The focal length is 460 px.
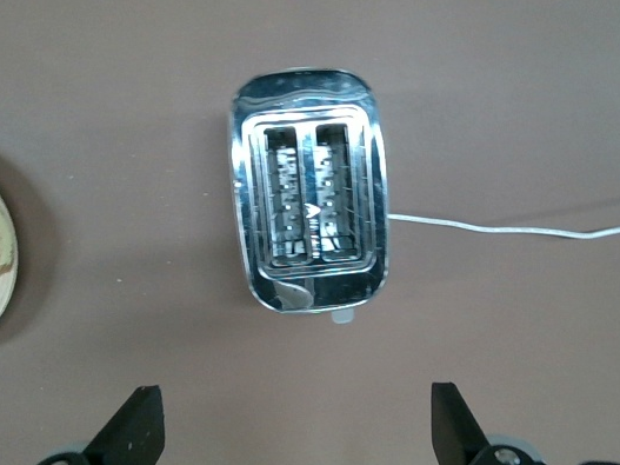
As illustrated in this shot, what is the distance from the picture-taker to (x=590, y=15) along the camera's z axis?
0.618 m

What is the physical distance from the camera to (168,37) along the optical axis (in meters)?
0.611

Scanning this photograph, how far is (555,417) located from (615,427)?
102 mm

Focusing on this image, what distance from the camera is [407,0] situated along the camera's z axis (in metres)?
0.611

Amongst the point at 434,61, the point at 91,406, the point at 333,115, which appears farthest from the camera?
the point at 91,406

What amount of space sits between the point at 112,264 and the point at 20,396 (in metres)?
0.237

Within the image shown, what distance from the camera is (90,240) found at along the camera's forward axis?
0.643 meters

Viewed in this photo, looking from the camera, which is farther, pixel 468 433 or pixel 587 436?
pixel 587 436

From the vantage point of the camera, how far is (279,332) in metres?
0.665

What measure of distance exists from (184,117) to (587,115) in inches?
22.54

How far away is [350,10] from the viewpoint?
2.004 feet

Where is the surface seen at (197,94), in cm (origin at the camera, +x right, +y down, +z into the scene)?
(-15.3, -18.7, 62.1)

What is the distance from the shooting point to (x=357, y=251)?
48.5cm

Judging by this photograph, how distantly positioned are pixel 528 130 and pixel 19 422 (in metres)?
0.846

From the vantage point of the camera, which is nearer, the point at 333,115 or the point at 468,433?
the point at 468,433

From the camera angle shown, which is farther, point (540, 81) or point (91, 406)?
point (91, 406)

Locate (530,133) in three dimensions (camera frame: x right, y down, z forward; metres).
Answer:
(0.316, -0.142, 0.637)

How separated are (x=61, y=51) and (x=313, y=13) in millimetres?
339

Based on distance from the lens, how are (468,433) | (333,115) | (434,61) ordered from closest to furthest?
(468,433), (333,115), (434,61)

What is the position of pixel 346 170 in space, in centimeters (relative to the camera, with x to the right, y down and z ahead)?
(3.8, -6.5, 47.5)

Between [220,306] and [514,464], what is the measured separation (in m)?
0.587

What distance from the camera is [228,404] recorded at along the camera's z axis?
67.7 cm

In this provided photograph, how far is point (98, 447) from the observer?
118 millimetres
